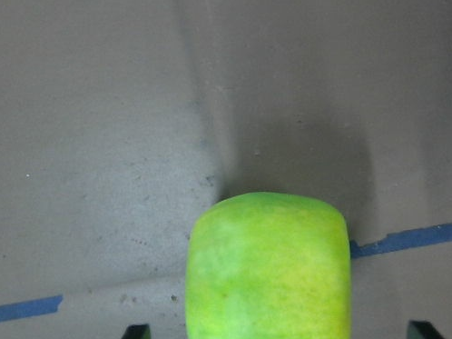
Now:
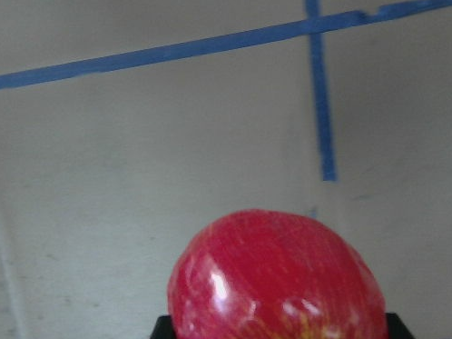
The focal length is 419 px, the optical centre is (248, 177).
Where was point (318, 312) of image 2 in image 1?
moved
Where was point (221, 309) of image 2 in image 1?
moved
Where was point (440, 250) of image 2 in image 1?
out of view
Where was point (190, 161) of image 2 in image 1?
out of view
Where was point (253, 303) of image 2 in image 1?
moved
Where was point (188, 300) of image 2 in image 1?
moved
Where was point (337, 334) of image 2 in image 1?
moved
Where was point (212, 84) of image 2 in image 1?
out of view
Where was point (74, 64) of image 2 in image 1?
out of view
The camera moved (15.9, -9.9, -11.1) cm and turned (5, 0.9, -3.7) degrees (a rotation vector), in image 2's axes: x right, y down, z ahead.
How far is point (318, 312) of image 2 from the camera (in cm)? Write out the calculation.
Match in image 1: it moved, so can't triangulate
Estimated depth ≈ 12.8 cm
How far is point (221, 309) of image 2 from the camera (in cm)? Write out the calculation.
Match in image 1: it moved, so can't triangulate
Estimated depth ≈ 13.0 cm
